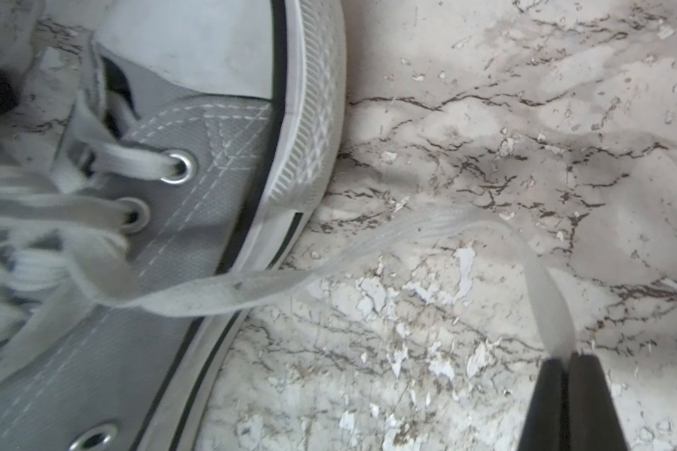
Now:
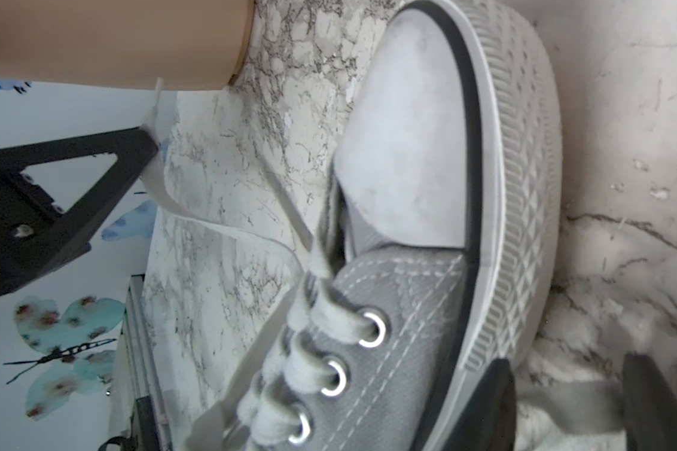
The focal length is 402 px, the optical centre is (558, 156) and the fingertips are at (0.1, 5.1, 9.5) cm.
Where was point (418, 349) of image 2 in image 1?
[227, 180]
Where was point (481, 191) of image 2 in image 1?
[285, 58]
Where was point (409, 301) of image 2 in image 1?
[219, 140]
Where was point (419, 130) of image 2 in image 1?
[227, 7]
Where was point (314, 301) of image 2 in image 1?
[91, 159]
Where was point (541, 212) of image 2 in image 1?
[333, 82]
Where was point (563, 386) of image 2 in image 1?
[351, 223]
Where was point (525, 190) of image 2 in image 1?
[321, 62]
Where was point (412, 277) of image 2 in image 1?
[222, 120]
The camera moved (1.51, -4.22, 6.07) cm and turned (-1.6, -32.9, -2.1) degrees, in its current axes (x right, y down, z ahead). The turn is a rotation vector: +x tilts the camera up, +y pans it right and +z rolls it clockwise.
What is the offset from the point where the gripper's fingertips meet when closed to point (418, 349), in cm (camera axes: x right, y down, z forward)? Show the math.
In image 1: (227, 180)
Lens distortion: small
Without the rotation = (227, 180) rotated by (1.6, 32.9, 2.1) degrees = (512, 159)
Shift in y = 159 - 349 = -190 px
Pixels from centre = 159 - 156 = 3 px
Depth = (focal length × move down - pixels from centre × move ahead) / shift = (402 × (-4.22) - 3 × 6.07) / (-190) = (-1696.44 - 18.21) / (-190) = -1714.65 / (-190) = 9.0 cm
Right of the camera ≈ -3.2 cm
Down from the camera ≈ 4.1 cm
From the fingertips = (right, down, depth) - fingertips = (-3.2, 4.1, 9.0) - (0.1, 5.1, 9.5) = (-3.3, -1.0, -0.5) cm
Would closing now pinch that exact spot? maybe
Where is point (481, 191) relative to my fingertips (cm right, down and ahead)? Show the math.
In image 1: (285, 58)
Lens distortion: small, but non-square pixels can throw off triangulation
Estimated depth ≈ 9.2 cm
Right of the camera = (x - centre x) × depth / focal length = (481 - 558) × 9.2 / 402 = -1.8 cm
Down from the camera = (y - centre y) × depth / focal length = (191 - 156) × 9.2 / 402 = 0.8 cm
From the fingertips = (right, down, depth) - fingertips = (-1.8, 0.8, 9.2) - (0.1, 5.1, 9.5) = (-1.9, -4.3, -0.3) cm
Would closing now pinch that exact spot? no
